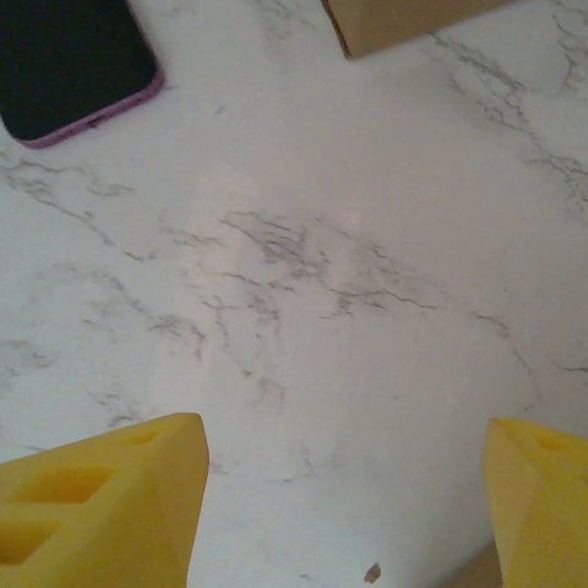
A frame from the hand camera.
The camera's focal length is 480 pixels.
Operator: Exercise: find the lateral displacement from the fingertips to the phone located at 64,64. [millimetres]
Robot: 125 millimetres to the left, more or less.
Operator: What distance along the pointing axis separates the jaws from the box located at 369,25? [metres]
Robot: 0.156 metres.
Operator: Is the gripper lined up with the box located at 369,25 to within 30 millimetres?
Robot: Nope
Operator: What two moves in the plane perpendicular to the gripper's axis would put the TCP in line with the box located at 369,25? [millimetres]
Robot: It's 8 millimetres to the right and 72 millimetres up in the gripper's frame.
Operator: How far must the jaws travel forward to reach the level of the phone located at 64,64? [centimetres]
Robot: Around 15.9 centimetres to go.
